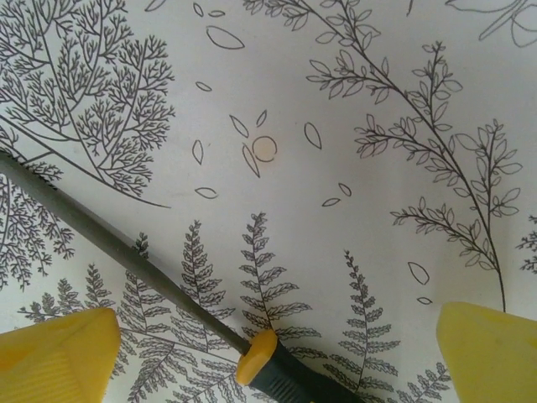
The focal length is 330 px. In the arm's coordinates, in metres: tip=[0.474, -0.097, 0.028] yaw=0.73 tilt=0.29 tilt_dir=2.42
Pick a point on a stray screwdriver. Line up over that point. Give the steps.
Stray screwdriver: pixel (267, 367)
Where the gripper would land: (278, 306)
Offset right in the picture: about -0.003 m
Offset up in the picture: about -0.014 m
Picture right, in the arm's axes = (cos(yaw), sin(yaw)) = (cos(0.73), sin(0.73)) = (0.745, 0.667)
Picture up, in the arm's axes = (-sin(yaw), cos(yaw)) = (-0.667, 0.745)
Move = offset right * picture right + offset up * picture up = -0.003 * (0.745, 0.667) + (-0.014) * (-0.667, 0.745) = (0.007, -0.012) m
New position = tip + move = (0.474, -0.097) + (0.007, -0.012) = (0.481, -0.109) m
Distance to move = sqrt(0.007^2 + (-0.012)^2) = 0.014 m
Lined up to begin with (within 0.02 m)? 0.014 < 0.02, so yes
